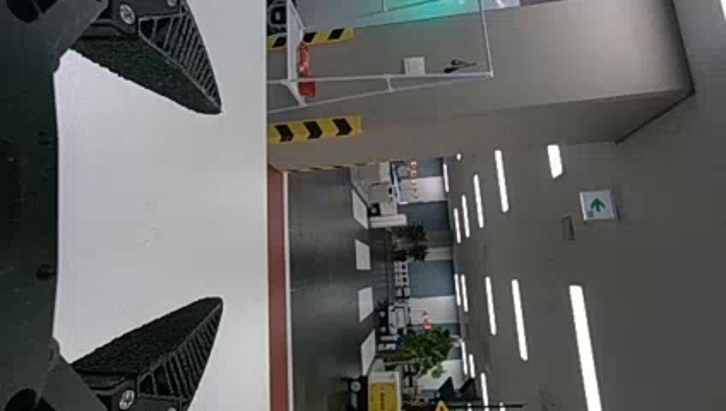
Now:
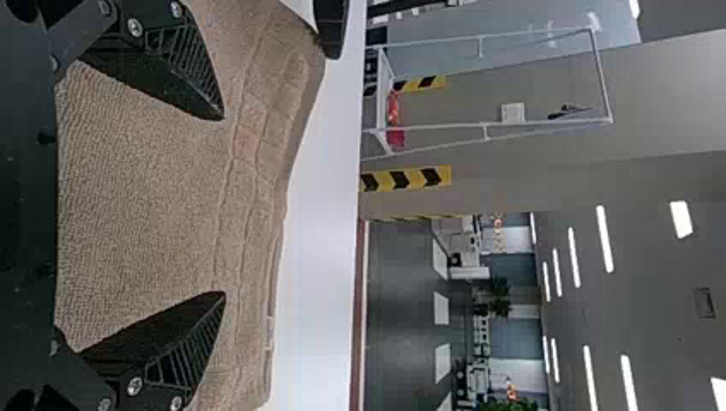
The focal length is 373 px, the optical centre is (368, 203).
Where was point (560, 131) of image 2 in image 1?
[455, 83]
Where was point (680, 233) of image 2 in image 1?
[554, 174]
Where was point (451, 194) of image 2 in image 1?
[362, 142]
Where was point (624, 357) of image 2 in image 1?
[514, 281]
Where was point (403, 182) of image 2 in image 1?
[316, 132]
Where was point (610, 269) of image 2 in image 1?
[505, 210]
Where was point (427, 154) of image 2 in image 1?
[337, 105]
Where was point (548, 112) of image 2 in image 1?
[445, 66]
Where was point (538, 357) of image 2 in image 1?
[451, 292]
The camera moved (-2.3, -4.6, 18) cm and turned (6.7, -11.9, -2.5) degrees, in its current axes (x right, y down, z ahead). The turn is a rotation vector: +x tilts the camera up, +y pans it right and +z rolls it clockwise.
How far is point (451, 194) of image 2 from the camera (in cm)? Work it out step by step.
In image 1: (362, 142)
Lens distortion: small
Without the rotation = (362, 142) rotated by (-6.7, 11.9, 2.5) degrees = (442, 187)
Parallax in x = 442 - 451 = -9 px, too small to triangulate
Depth ≈ 236.0 cm
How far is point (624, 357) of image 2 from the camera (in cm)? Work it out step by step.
In image 1: (514, 281)
Lens distortion: small
Without the rotation = (514, 281) rotated by (-6.7, 11.9, 2.5) degrees = (615, 349)
Parallax in x = 615 - 624 = -9 px, too small to triangulate
Depth ≈ 513.7 cm
